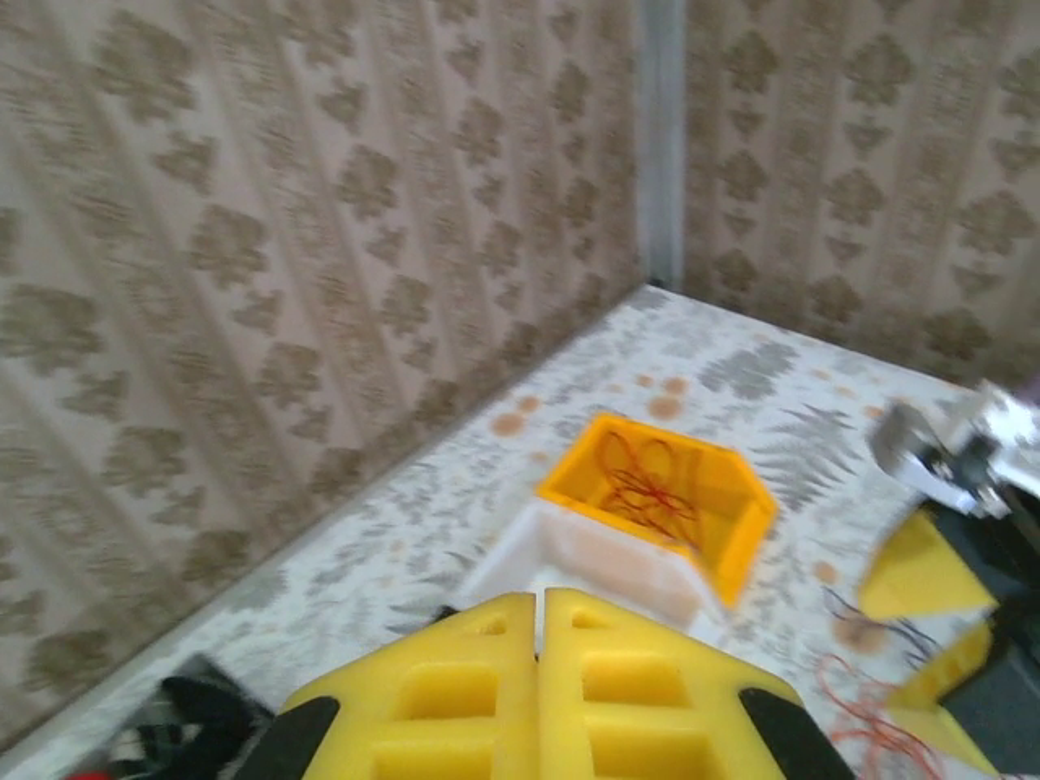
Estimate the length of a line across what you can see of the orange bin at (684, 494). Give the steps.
True size: about 18.0 cm
Opposite edges: (578, 439), (758, 544)
Size in the image = sqrt((758 - 578)^2 + (544 - 439)^2) = 208 px
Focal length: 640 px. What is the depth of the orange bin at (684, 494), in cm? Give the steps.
Depth = focal length * true size / size in the image = 640 * 18.0 / 208 = 55.4 cm
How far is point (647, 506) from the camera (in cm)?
61.3
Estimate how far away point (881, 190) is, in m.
0.69
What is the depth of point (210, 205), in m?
0.50
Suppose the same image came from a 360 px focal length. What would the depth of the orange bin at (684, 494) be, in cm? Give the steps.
Depth = focal length * true size / size in the image = 360 * 18.0 / 208 = 31.2 cm
